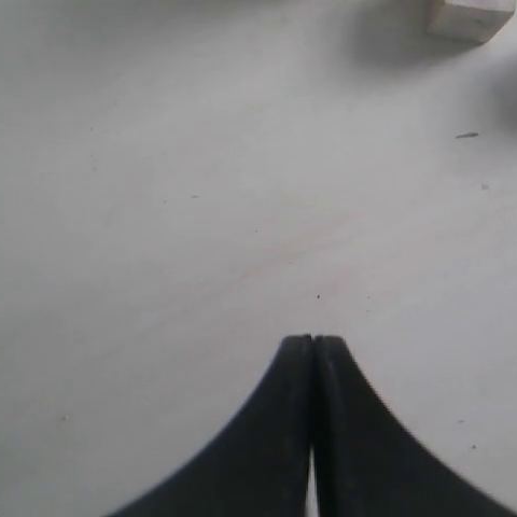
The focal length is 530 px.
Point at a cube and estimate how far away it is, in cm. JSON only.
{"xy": [473, 21], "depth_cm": 29.2}
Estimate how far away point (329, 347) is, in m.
0.109
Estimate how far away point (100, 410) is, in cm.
30.0
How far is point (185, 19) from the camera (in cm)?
31.3
